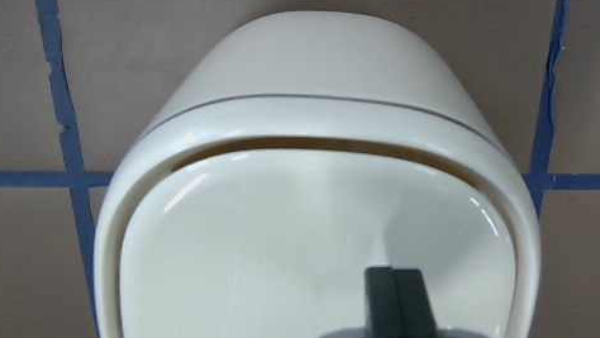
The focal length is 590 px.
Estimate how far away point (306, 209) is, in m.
0.156
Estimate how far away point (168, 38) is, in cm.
28.0
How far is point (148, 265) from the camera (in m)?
0.161
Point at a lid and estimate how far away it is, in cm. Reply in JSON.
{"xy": [250, 247], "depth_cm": 16.0}
